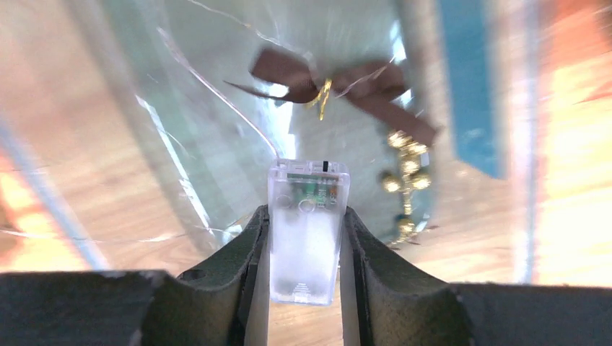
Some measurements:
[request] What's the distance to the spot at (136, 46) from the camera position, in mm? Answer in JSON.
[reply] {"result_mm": 211}
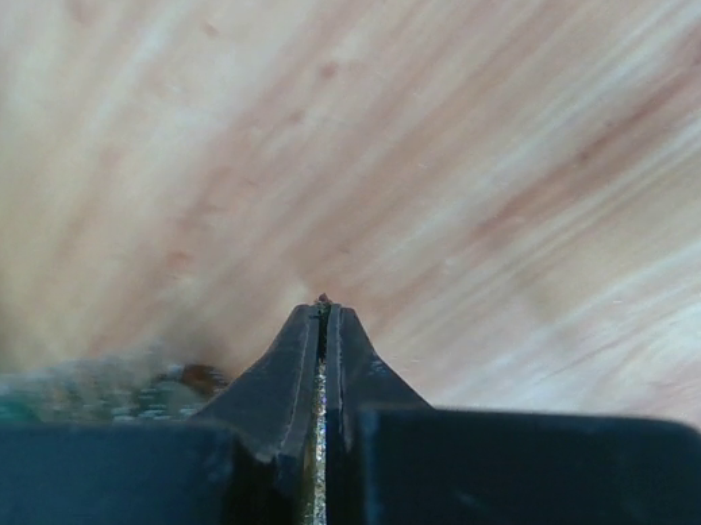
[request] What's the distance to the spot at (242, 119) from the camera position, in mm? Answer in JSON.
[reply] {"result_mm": 314}
